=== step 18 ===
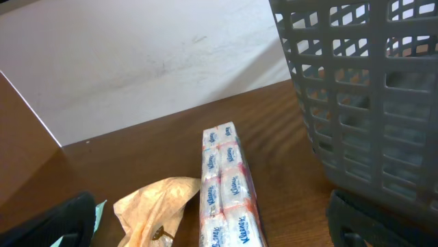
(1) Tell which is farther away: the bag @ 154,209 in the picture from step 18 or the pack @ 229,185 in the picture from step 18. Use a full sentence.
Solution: In terms of distance to the camera, between the bag @ 154,209 in the picture from step 18 and the pack @ 229,185 in the picture from step 18 the larger belongs to the bag.
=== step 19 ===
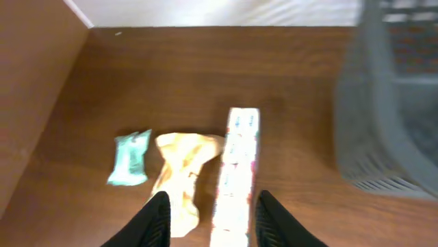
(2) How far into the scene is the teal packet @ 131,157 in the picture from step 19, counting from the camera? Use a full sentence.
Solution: In camera coordinates, the teal packet @ 131,157 in the picture from step 19 has a depth of 0.456 meters.
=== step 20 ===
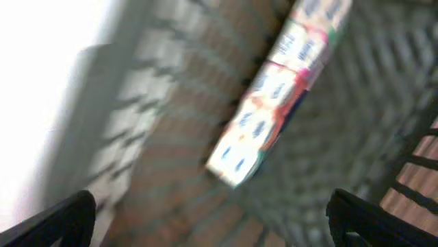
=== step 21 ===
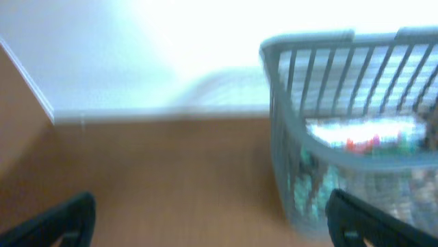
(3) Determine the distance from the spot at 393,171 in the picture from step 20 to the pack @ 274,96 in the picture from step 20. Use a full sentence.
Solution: In the real scene, the spot at 393,171 in the picture from step 20 and the pack @ 274,96 in the picture from step 20 are separated by 0.182 meters, point to point.
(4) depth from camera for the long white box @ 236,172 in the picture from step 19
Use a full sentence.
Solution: The distance from the camera to the long white box @ 236,172 in the picture from step 19 is 0.384 meters.
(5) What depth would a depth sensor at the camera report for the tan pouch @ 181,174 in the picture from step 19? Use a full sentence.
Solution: Seen from the camera, the tan pouch @ 181,174 in the picture from step 19 lies at a depth of 0.437 meters.
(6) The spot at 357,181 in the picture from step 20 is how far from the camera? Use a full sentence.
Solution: The camera is separated from the spot at 357,181 in the picture from step 20 by 0.298 meters.
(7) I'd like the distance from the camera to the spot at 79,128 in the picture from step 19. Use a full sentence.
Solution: The distance from the camera to the spot at 79,128 in the picture from step 19 is 0.563 meters.
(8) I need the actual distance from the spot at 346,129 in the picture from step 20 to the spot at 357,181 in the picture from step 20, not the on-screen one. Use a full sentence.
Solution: The 3D distance between the spot at 346,129 in the picture from step 20 and the spot at 357,181 in the picture from step 20 comes to 0.072 meters.
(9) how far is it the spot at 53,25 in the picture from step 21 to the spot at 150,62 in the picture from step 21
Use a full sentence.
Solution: The actual distance between the spot at 53,25 in the picture from step 21 and the spot at 150,62 in the picture from step 21 is close to 0.235 meters.
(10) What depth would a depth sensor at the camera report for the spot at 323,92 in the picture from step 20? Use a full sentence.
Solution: The estimated depth of the spot at 323,92 in the picture from step 20 from the camera is 0.321 meters.
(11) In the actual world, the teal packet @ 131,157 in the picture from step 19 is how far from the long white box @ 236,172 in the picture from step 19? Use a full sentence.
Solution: The actual distance between the teal packet @ 131,157 in the picture from step 19 and the long white box @ 236,172 in the picture from step 19 is close to 0.223 meters.
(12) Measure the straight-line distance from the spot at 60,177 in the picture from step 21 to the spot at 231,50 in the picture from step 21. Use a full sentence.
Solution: The straight-line distance between the spot at 60,177 in the picture from step 21 and the spot at 231,50 in the picture from step 21 is 0.522 meters.
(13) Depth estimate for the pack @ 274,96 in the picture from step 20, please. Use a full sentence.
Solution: Along the camera's viewing axis, the pack @ 274,96 in the picture from step 20 is 0.280 meters out.
